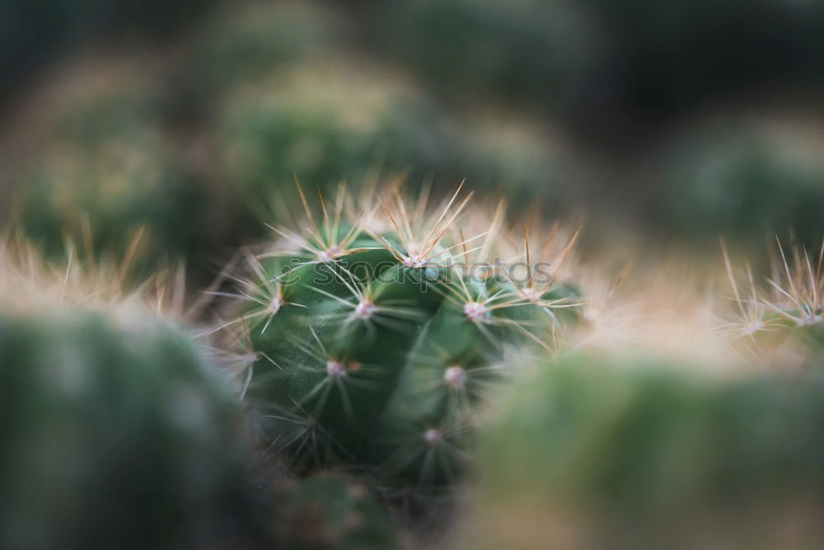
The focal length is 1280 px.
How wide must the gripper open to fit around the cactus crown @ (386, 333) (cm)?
Close to 6.0cm.
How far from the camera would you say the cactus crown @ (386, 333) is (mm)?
Roughly 215mm from the viewpoint.
